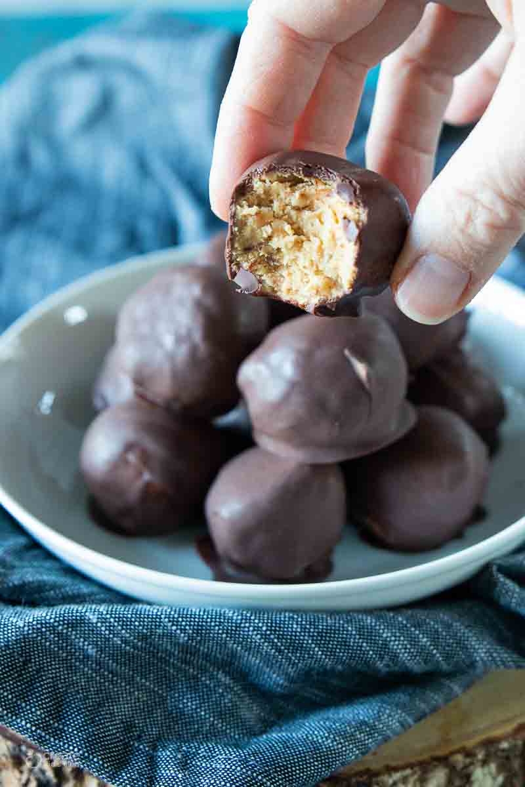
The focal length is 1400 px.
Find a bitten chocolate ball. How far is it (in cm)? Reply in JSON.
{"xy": [314, 231], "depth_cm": 25.6}
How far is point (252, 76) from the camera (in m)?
0.266
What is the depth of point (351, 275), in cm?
24.6
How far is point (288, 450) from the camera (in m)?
0.288
